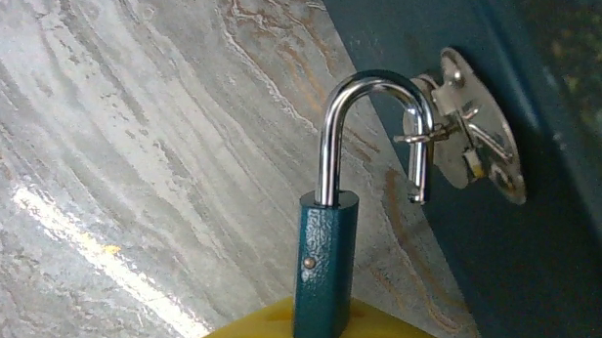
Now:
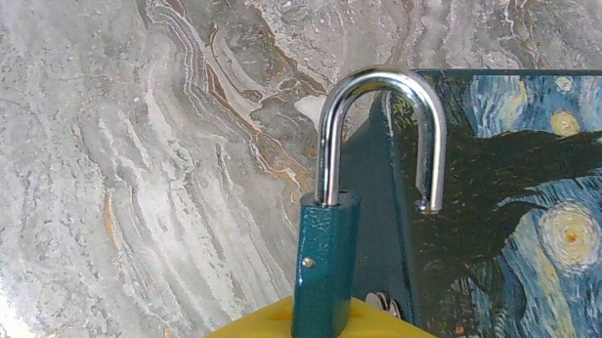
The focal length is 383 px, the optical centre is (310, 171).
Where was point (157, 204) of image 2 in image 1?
[29, 57]
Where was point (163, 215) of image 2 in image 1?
[42, 72]
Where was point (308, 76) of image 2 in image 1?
out of view
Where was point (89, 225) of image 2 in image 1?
out of view
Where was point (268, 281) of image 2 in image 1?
[220, 145]
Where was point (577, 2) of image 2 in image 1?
out of view
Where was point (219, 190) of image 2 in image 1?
[117, 18]
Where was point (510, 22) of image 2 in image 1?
out of view
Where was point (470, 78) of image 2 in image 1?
out of view
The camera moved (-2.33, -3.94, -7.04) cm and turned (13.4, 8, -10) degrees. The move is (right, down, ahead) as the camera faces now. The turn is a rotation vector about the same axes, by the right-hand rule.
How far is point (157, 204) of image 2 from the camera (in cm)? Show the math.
In image 1: (29, 57)
Lens distortion: small
Without the rotation = (29, 57) rotated by (-13.4, -8, 10) degrees = (-24, 88)
Disparity in x = -24 - 157 = -181 px
Pixels from centre = -24 - 310 = -334 px
Depth = (focal length * move right - pixels from centre * move ahead) / disparity = (383 * (-2.33) - (-334) * (-7.04)) / (-181) = (-892.39 - 2351.36) / (-181) = -3243.75 / (-181) = 17.9 cm
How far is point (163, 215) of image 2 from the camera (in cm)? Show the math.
In image 1: (42, 72)
Lens distortion: small
Without the rotation = (42, 72) rotated by (-13.4, -8, 10) degrees = (-14, 106)
Disparity in x = -14 - 163 = -177 px
Pixels from centre = -14 - 310 = -324 px
Depth = (focal length * move right - pixels from centre * move ahead) / disparity = (383 * (-2.33) - (-324) * (-7.04)) / (-177) = (-892.39 - 2280.96) / (-177) = -3173.35 / (-177) = 17.9 cm
